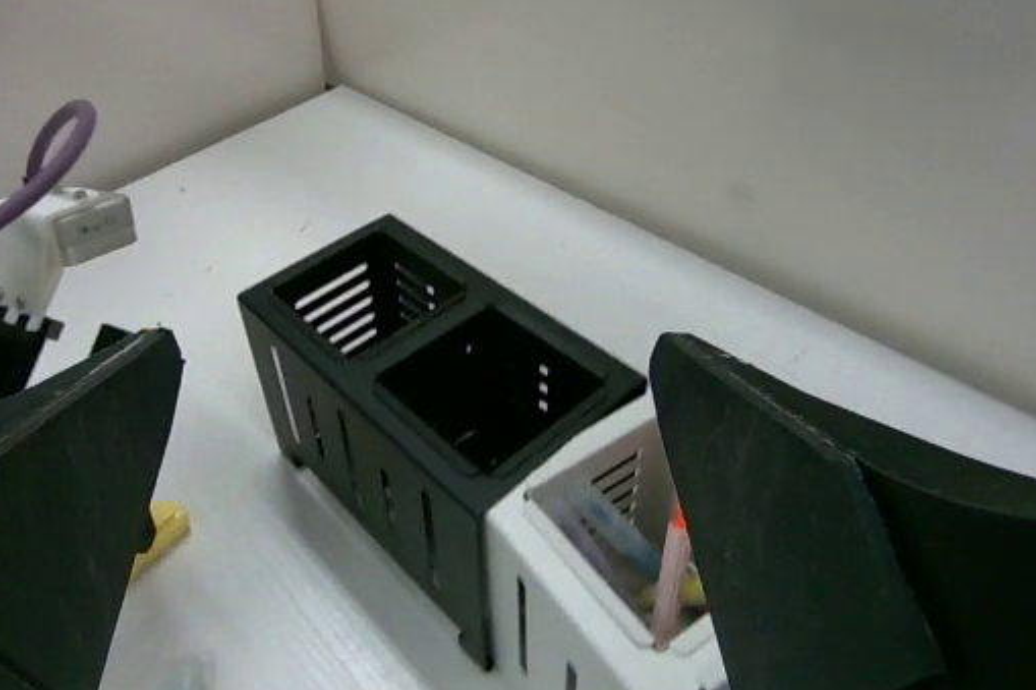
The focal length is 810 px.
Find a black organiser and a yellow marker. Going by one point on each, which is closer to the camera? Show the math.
Black organiser: pixel (420, 387), depth ~ 39.9 cm
Yellow marker: pixel (169, 520), depth ~ 45.7 cm
Comparison: 39.9 < 45.7
Closer: black organiser
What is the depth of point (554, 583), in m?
0.288
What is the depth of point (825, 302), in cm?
55.4
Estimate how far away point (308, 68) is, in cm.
90.3
